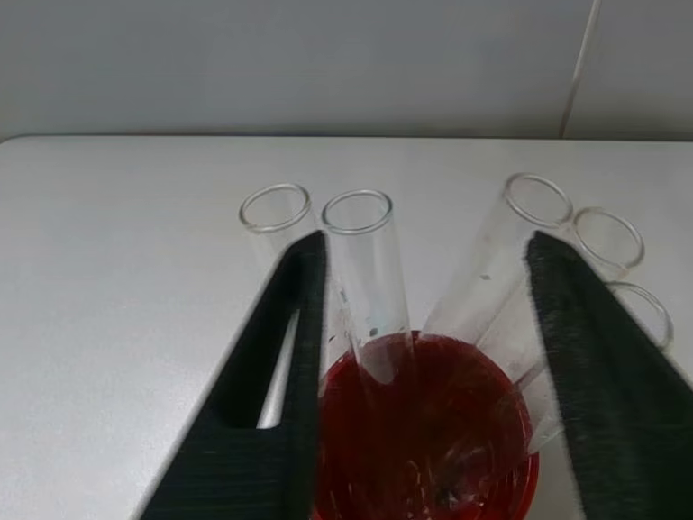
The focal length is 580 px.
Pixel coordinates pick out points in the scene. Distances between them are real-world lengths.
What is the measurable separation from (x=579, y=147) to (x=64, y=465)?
1.105ft

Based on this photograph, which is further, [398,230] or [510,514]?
[398,230]

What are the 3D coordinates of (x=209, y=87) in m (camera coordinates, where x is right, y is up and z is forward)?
(-0.081, 0.102, 0.350)

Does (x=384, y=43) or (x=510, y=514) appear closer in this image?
(x=510, y=514)

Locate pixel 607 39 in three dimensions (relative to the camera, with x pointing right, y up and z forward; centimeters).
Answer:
(13.2, 11.1, 28.6)

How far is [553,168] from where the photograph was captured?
0.338 meters

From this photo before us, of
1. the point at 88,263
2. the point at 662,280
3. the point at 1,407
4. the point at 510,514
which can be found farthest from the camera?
the point at 88,263

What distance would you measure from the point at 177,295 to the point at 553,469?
0.223m

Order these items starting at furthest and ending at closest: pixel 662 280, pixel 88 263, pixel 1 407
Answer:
pixel 88 263 → pixel 1 407 → pixel 662 280

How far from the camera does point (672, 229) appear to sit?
30.9 cm

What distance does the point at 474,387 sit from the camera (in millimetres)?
212

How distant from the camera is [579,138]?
0.355 meters

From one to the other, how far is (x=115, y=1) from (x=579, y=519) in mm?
335

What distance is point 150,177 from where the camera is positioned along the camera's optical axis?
38.3cm

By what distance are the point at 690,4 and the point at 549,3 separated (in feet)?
0.212

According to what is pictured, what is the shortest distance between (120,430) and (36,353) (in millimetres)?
74

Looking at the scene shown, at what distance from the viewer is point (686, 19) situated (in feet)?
0.884

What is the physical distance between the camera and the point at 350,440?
214 mm

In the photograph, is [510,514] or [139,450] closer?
[510,514]

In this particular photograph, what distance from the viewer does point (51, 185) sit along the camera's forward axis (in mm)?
393

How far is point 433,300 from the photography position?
1.024 ft

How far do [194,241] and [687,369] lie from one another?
0.279 m

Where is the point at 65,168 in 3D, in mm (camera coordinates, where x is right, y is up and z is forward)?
(-187, 61, 398)
